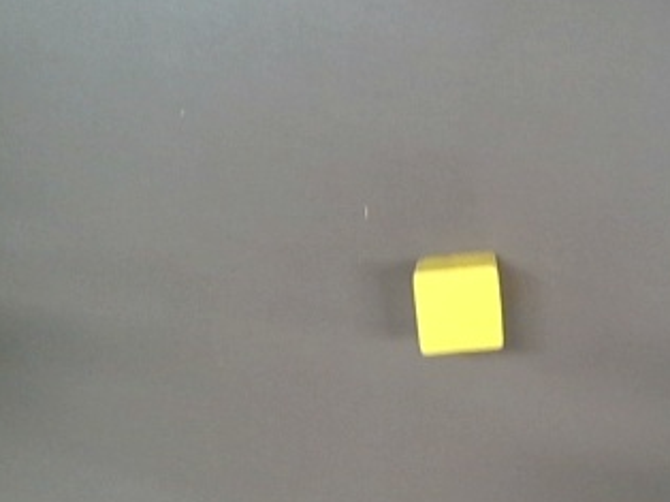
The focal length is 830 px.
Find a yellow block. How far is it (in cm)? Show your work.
Position in the image: (459, 319)
Edge pixels: (417, 307), (500, 300)
Span in the image = sqrt((500 - 417)^2 + (307 - 300)^2) = 83 px
Real span ≈ 4.8 cm
Distance = focal length * real span / span in the image = 830 * 4.8 / 83 = 48.0 cm
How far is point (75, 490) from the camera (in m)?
0.59
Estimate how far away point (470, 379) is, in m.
0.55
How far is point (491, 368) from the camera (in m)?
0.54
